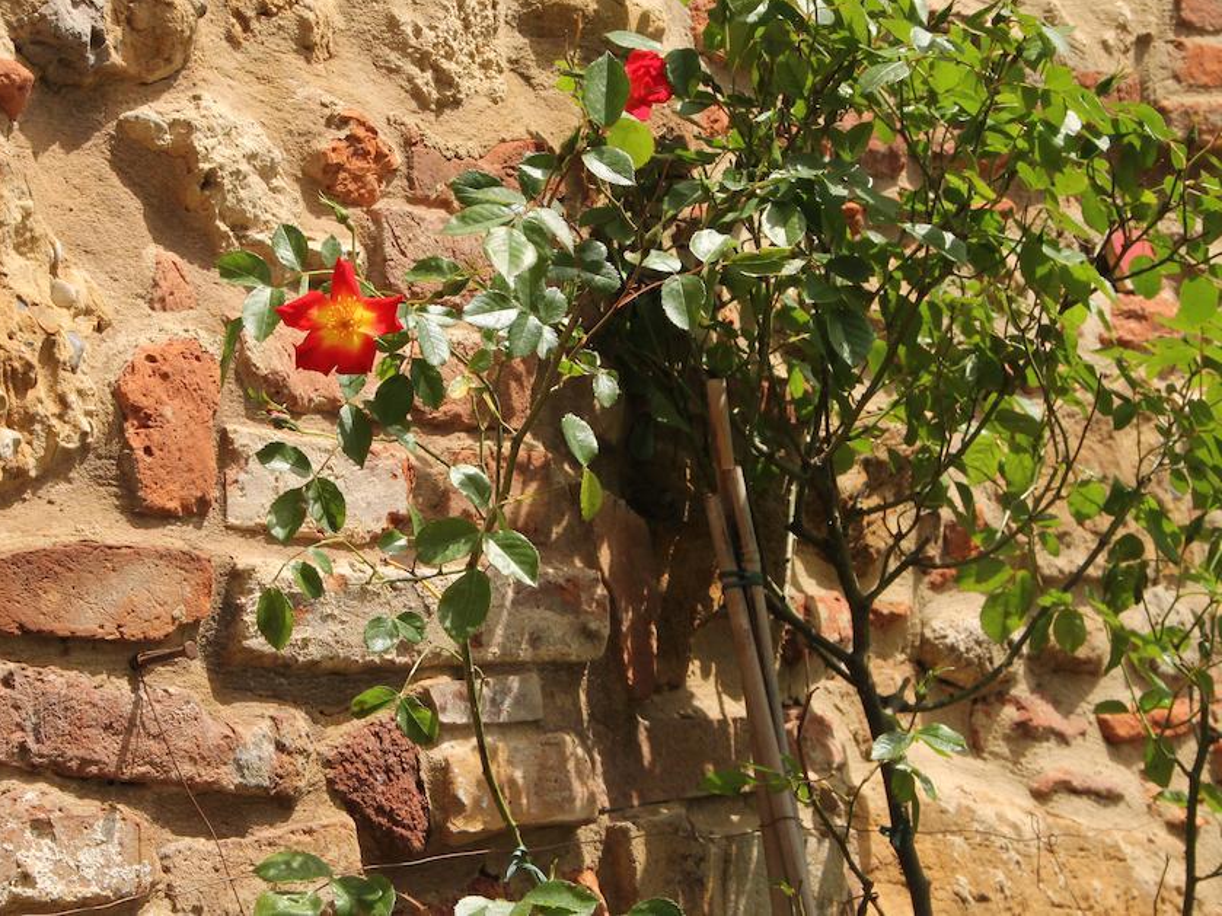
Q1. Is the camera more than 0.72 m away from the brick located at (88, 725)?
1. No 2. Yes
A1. 2.

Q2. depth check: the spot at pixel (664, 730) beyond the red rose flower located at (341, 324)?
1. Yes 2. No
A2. 1.

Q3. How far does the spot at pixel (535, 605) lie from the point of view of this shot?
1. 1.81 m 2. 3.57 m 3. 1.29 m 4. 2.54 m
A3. 1.

